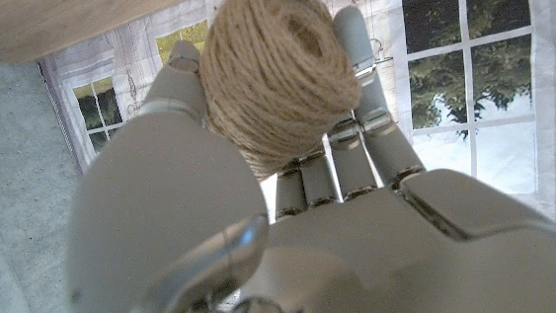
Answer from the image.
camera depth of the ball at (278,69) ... 0.078 m
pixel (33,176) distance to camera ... 0.710 m
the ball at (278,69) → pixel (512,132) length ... 0.469 m
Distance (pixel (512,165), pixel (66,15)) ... 0.894 m
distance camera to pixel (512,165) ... 0.357 m
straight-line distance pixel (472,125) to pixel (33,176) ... 1.162 m
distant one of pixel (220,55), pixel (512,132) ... pixel (512,132)
